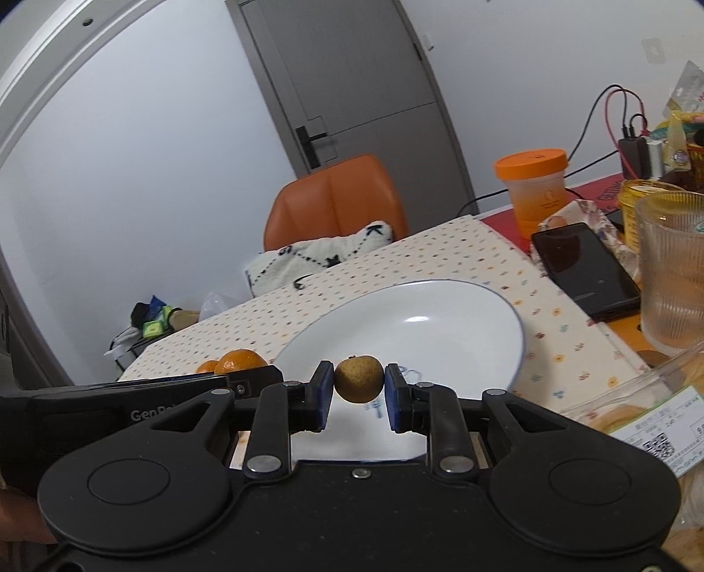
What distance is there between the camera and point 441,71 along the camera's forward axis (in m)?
1.367

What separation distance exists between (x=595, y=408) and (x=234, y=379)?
0.581ft

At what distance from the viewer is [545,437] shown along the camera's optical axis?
0.197 ft

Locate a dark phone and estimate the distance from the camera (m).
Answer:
[585, 269], 0.262 m

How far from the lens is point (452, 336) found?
0.266 metres

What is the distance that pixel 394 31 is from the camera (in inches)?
53.82

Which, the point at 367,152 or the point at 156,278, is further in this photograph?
the point at 156,278

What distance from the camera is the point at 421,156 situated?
1.663 meters

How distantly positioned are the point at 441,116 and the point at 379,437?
177.7cm

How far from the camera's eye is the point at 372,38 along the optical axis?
4.522 feet

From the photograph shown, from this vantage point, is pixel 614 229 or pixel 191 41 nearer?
pixel 614 229

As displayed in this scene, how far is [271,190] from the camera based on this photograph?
1.684 meters

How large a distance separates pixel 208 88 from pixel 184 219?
30.38 inches

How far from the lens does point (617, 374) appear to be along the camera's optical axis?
160 millimetres

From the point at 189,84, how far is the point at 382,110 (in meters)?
1.098

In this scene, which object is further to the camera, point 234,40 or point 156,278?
point 156,278

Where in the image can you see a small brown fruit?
[359, 379]

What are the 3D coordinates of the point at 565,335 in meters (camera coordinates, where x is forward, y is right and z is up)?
(0.218, 0.157, -0.033)

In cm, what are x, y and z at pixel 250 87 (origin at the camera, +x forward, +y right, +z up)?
(144.1, -59.7, 109.3)
